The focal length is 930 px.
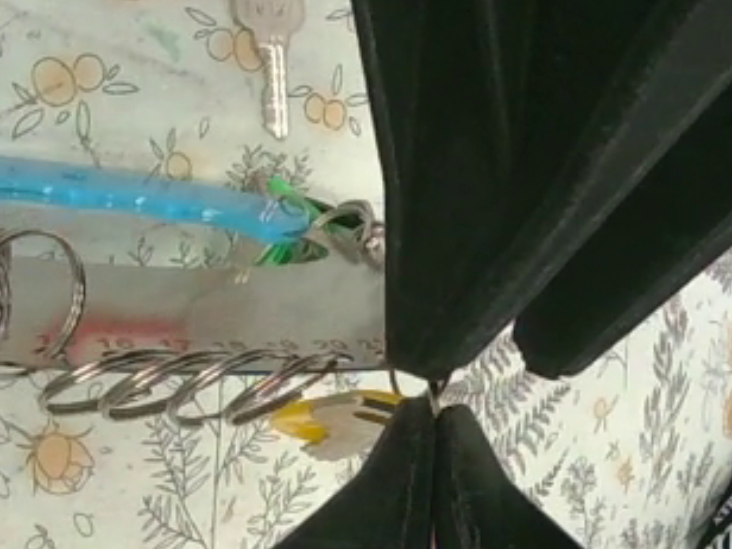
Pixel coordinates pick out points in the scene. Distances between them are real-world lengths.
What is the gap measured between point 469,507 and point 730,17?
5.6 centimetres

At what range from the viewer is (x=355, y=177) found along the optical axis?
317mm

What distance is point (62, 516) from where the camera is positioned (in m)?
0.27

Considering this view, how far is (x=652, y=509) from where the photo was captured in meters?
0.45

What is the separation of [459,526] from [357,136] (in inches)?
9.28

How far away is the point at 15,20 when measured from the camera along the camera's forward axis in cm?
24.7

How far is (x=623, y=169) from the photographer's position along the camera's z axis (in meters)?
0.11

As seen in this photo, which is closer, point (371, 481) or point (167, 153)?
point (371, 481)

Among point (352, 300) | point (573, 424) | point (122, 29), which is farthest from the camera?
point (573, 424)

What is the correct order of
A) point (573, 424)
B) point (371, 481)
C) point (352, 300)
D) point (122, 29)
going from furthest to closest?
point (573, 424) > point (122, 29) > point (352, 300) > point (371, 481)

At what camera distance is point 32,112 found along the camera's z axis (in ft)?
0.83

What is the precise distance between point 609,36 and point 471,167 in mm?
26

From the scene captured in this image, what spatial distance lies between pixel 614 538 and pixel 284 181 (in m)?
0.25

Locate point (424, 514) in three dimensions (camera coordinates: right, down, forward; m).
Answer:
(0.006, 0.025, 0.096)

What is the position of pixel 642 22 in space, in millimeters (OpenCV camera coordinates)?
(30, -28, 101)

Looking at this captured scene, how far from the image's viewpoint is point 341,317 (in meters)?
0.17

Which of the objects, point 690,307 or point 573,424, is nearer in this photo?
point 573,424

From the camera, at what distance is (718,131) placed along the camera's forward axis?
0.13m

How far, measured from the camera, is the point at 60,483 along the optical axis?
268 mm

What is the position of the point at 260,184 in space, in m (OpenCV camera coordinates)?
(-0.032, -0.028, 0.296)

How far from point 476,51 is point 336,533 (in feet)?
0.21

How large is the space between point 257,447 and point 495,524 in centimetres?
22.3
